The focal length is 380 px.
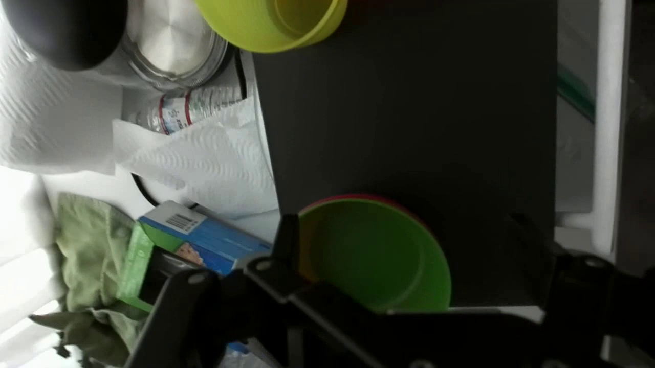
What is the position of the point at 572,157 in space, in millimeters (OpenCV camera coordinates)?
(286, -35, 444)

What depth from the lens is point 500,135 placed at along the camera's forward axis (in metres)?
0.253

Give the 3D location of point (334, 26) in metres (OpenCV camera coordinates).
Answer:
(0.003, -0.100, 0.233)

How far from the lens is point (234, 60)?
45.3 cm

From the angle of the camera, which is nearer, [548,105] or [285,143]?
[548,105]

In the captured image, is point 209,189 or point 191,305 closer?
point 191,305

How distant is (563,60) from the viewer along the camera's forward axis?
1.378 ft

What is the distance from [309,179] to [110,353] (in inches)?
19.23

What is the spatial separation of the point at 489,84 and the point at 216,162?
0.328 meters

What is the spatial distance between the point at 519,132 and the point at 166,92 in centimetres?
41.3

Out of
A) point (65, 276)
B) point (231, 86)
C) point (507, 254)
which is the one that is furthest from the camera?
point (65, 276)

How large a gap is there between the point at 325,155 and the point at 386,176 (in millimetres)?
48

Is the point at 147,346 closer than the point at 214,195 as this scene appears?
Yes

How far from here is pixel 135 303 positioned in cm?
50.3

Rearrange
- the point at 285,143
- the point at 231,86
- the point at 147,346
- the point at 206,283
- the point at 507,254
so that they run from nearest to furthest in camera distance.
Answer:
the point at 147,346 → the point at 206,283 → the point at 507,254 → the point at 285,143 → the point at 231,86

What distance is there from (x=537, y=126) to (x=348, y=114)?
126 millimetres

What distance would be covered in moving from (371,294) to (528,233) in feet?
0.574

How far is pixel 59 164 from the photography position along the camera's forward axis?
0.467 meters

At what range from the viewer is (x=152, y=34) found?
0.467 m

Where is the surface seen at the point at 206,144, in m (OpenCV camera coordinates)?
(-0.146, -0.050, 0.443)

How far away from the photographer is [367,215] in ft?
0.930

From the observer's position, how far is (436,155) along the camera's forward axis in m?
0.266

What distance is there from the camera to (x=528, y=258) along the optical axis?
137 mm
